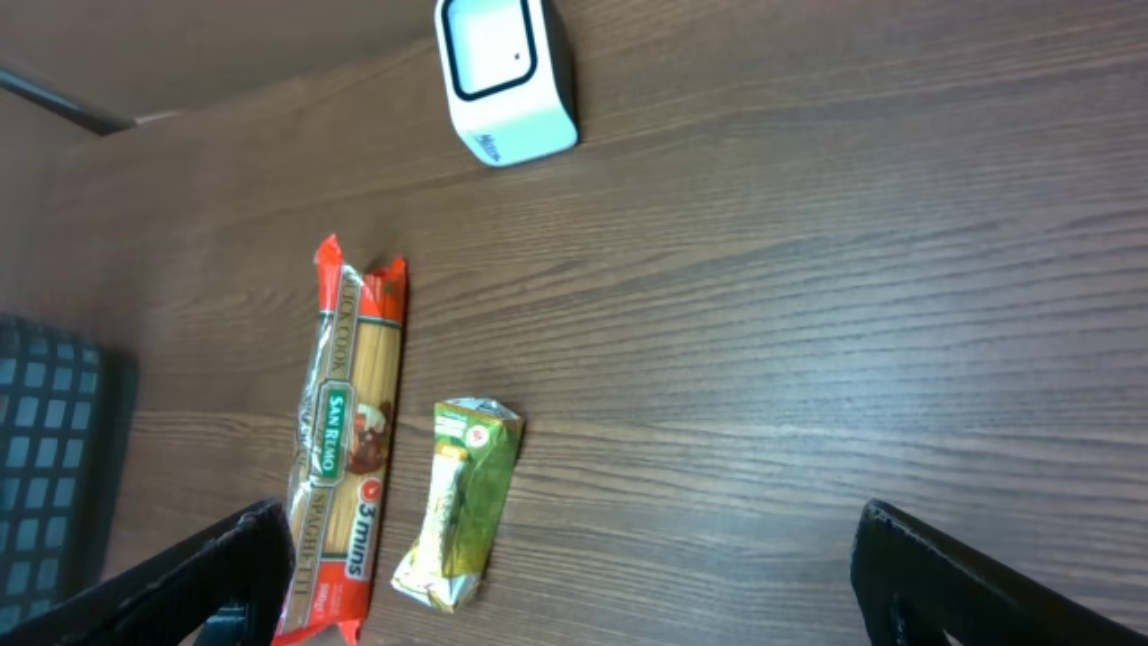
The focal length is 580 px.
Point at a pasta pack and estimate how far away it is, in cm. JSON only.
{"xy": [352, 368], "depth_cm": 45.1}
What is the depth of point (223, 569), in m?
0.077
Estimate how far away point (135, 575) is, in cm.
6.8
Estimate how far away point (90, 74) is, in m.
0.737
